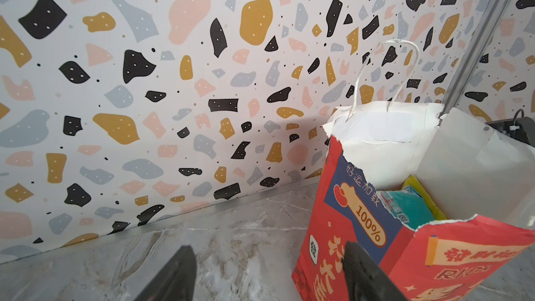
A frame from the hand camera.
If the hand keeps moving straight where it points, how far until the fingertips are level with the bag located at (488, 179)?
A. 16.2 centimetres
B. 8.2 centimetres
C. 5.8 centimetres
D. 11.5 centimetres
-> A
Check: the bag located at (488, 179) lies to the left of the end effector?
A. Yes
B. No
-> B
